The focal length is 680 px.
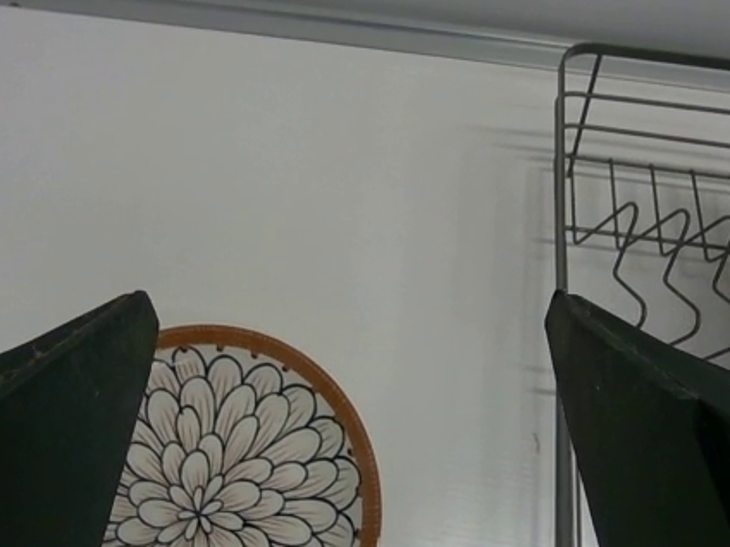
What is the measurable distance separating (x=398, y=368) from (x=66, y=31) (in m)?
0.393

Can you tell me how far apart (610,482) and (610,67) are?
1.720ft

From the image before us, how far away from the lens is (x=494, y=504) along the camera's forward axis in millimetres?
399

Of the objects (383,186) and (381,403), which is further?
(383,186)

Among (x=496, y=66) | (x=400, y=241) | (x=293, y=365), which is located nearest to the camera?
(x=293, y=365)

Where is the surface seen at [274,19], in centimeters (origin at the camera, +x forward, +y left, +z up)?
(57.2, 7.8, 22.0)

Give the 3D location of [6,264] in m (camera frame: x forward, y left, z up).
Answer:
(0.452, 0.239, 0.007)

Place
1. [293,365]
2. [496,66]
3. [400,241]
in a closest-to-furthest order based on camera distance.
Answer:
1. [293,365]
2. [400,241]
3. [496,66]

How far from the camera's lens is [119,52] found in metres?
0.541

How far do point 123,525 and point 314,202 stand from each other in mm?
237

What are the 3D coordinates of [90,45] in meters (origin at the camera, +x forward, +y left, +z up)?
(0.543, 0.225, 0.187)

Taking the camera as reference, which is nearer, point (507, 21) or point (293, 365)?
point (293, 365)

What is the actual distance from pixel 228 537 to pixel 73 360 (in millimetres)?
302

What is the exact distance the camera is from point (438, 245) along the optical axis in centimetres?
47.4

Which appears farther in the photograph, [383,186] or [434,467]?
[383,186]

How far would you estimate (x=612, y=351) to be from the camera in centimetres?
10.7

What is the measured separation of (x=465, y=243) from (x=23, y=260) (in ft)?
0.987

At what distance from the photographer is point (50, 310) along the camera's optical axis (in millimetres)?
439

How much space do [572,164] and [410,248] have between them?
0.470 feet

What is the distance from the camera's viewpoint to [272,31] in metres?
0.564

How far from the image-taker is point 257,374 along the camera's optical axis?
408 mm

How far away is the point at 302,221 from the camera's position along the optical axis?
47.8 centimetres

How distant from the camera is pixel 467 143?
51.7 centimetres
